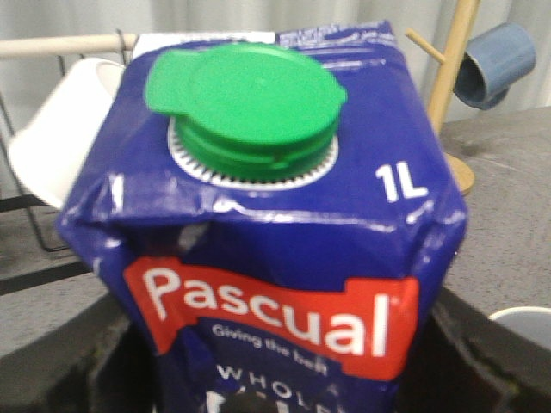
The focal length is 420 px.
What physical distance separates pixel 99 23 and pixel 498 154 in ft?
1.72

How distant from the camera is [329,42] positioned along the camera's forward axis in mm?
93

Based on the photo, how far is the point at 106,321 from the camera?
3.08 inches

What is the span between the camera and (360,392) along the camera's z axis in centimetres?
7.9

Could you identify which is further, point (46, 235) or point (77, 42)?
point (46, 235)

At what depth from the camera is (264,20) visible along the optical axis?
19.53 inches

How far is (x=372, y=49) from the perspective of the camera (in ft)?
0.29

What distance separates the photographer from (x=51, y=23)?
41.6 cm

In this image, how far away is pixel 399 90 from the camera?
3.15 inches

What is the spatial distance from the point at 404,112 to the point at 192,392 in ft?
0.23

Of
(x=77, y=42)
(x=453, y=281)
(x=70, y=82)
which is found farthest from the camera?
(x=453, y=281)

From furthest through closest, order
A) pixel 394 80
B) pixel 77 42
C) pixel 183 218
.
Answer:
pixel 77 42
pixel 394 80
pixel 183 218

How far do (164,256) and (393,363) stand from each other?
0.142 ft

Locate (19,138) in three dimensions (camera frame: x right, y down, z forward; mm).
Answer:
(-180, -35, 298)

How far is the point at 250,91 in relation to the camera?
0.07 meters

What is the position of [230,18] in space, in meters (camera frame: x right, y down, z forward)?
(-0.053, -0.194, 0.488)

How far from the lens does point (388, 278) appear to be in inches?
2.46

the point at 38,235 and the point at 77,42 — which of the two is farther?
the point at 38,235

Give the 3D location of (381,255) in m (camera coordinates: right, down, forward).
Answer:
(0.015, 0.010, 0.061)

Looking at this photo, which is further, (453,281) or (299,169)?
(453,281)

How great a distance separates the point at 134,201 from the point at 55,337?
3.1 centimetres
